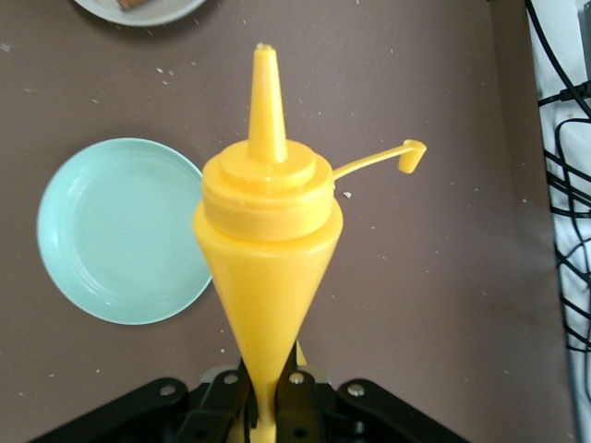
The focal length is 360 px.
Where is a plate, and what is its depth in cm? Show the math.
Pixel: (122, 254)
Edge pixels: (112, 139), (130, 324)
Size in pixels = √((130 - 112)² + (324 - 139)²) = 186 px
Actual size ≈ 19.8 cm
Depth = focal length · actual size / size in pixels = 360 · 19.8 / 186 = 38.3 cm
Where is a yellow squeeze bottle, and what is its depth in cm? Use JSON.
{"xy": [268, 223], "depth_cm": 8.6}
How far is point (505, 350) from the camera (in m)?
0.406
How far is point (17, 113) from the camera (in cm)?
39.6
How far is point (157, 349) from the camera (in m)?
0.410
